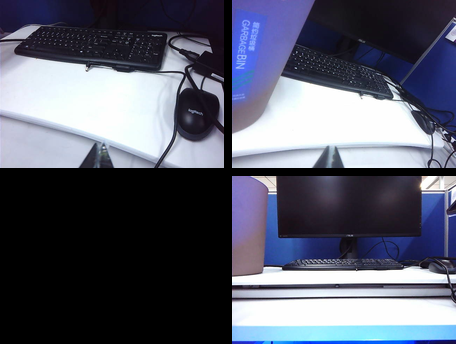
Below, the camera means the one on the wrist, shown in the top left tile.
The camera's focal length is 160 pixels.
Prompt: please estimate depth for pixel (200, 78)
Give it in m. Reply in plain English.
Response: Pixel (200, 78) lies at roughly 0.34 m from the camera.

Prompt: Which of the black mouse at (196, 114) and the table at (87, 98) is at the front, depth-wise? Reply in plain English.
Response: Between the black mouse at (196, 114) and the table at (87, 98), the one closer to the camera is the black mouse.

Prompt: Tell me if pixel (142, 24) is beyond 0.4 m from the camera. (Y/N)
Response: Y

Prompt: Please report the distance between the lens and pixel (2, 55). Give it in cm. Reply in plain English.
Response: The estimated depth of pixel (2, 55) from the camera is 50 cm.

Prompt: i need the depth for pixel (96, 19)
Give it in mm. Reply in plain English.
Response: Pixel (96, 19) lies at roughly 517 mm from the camera.

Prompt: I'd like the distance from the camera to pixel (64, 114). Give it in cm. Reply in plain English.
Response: The range from the camera to pixel (64, 114) is 30 cm.

